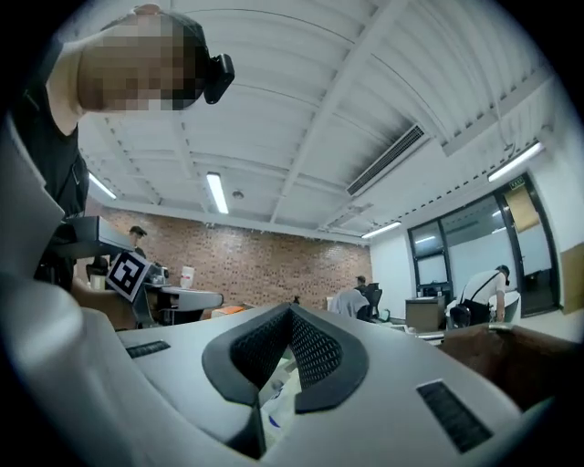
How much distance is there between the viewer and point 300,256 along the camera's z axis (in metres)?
4.623

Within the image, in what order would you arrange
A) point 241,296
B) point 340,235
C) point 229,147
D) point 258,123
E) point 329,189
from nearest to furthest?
point 258,123 → point 229,147 → point 329,189 → point 241,296 → point 340,235

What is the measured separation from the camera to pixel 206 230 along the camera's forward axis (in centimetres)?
413.8

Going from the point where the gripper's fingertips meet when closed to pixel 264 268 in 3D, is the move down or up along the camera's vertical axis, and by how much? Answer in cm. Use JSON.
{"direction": "down", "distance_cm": 100.9}

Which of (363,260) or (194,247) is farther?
(363,260)

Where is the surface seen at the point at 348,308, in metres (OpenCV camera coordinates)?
(0.948, 1.156, 1.884)

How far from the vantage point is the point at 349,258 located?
516.0cm

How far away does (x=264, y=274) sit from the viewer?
410.9cm

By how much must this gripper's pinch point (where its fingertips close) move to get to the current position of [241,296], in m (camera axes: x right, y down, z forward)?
(-1.325, 1.768, 3.594)

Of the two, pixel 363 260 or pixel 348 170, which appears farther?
pixel 363 260

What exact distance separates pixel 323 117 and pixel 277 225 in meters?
3.651

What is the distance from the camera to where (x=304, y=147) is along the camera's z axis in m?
1.916

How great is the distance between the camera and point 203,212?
4.271m

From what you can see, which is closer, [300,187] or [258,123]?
[258,123]

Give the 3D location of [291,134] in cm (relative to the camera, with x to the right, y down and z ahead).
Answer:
(7.2, -162.4, 194.1)

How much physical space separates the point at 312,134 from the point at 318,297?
14.477 ft

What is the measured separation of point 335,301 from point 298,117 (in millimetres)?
2864

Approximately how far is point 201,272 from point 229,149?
3.428 metres

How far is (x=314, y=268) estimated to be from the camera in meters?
4.593

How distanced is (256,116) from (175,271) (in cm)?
450.6

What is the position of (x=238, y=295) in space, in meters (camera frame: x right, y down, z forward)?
(-1.410, 1.792, 3.689)

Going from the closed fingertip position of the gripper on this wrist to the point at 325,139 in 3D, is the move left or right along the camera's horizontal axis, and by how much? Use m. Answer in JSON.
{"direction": "right", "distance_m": 0.606}

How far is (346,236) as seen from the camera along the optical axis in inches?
209.75

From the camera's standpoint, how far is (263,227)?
4.600m

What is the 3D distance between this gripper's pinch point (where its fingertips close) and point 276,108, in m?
2.342

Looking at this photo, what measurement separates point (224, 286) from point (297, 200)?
3220mm

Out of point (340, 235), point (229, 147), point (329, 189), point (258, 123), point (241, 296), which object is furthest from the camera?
point (340, 235)
